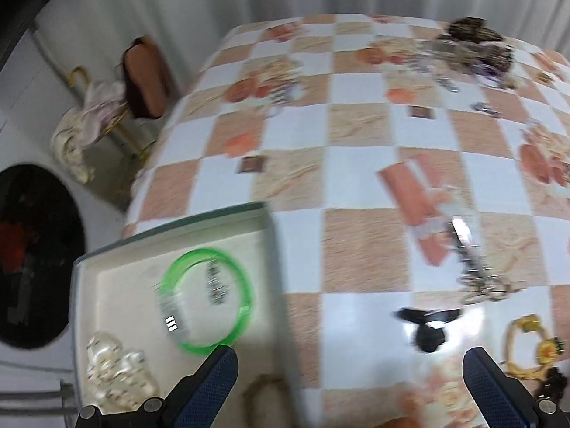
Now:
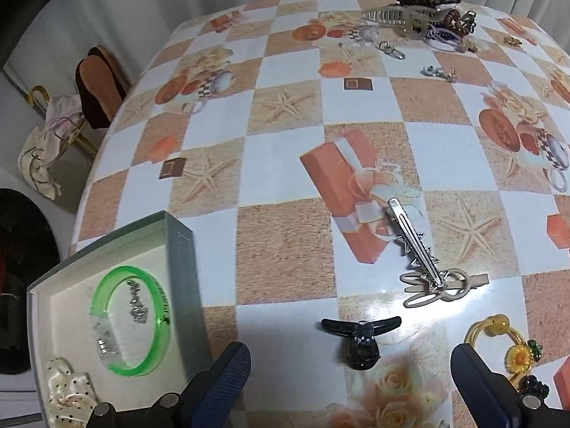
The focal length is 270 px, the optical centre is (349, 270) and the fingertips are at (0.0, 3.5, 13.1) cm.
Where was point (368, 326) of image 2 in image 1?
[436, 315]
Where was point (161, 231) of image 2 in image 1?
[253, 219]
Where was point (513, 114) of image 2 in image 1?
[545, 150]
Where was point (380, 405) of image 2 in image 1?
[439, 384]
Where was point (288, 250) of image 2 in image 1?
[368, 249]
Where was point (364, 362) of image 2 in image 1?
[432, 344]
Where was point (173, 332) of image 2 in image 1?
[259, 313]
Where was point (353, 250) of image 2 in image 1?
[422, 254]
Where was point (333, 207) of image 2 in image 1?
[407, 217]
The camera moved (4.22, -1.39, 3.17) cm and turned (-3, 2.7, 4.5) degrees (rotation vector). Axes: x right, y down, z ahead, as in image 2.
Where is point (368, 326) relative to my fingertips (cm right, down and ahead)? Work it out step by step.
In image 1: (436, 315)
Lens distortion: too large to triangulate
Depth by eye ≈ 14.1 cm
Right of the camera = (x - centre x) * depth / focal length = (368 - 349) * 14.1 / 270 = 1.0 cm
Down from the camera = (y - centre y) * depth / focal length = (326 - 270) * 14.1 / 270 = 2.9 cm
From the fingertips = (right, down, depth) - fingertips = (1.0, 2.9, 14.1) - (0.0, 3.5, 13.1) = (1.0, -0.6, 1.0) cm
Between the fingers? maybe
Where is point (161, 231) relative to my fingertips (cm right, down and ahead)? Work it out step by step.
In image 1: (253, 219)
Lens distortion: too large to triangulate
Depth by eye ≈ 14.7 cm
Right of the camera ≈ -12.5 cm
Down from the camera ≈ -2.6 cm
From the fingertips = (right, down, depth) - fingertips = (-12.5, -2.6, 14.7) - (0.0, 3.5, 13.1) = (-12.5, -6.1, 1.6) cm
Between the fingers? no
